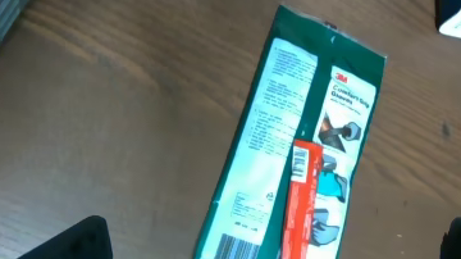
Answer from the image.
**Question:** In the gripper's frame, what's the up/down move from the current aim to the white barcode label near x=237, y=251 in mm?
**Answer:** Just 215 mm down.

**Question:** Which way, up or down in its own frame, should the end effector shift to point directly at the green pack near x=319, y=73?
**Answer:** Move the gripper down.

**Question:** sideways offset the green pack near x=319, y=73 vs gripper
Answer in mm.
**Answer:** Best guess: 47 mm right.

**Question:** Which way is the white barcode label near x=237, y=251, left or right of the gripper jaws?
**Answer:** Should be left.

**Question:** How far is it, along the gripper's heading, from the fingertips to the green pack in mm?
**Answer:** Around 329 mm to go.

